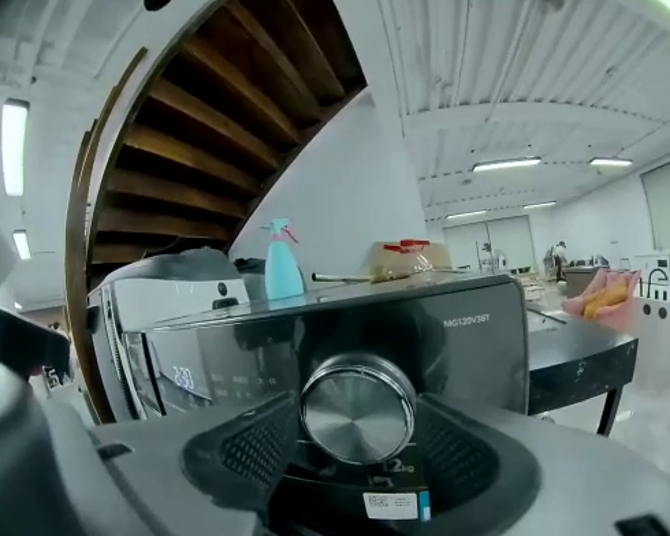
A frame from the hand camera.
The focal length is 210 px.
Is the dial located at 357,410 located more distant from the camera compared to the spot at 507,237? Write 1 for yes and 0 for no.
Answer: 0
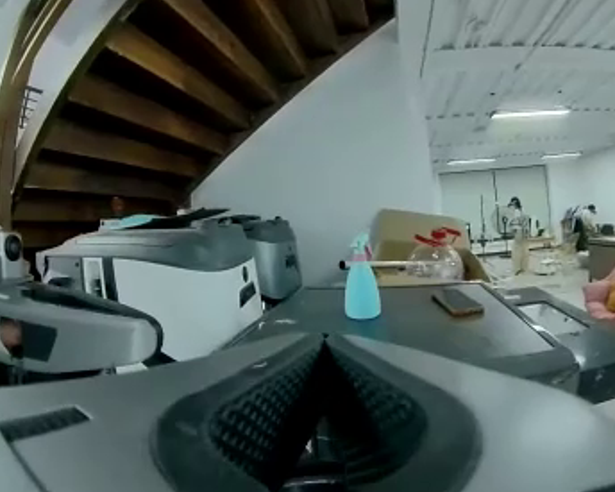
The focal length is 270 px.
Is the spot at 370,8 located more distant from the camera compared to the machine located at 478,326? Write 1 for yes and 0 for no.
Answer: 1
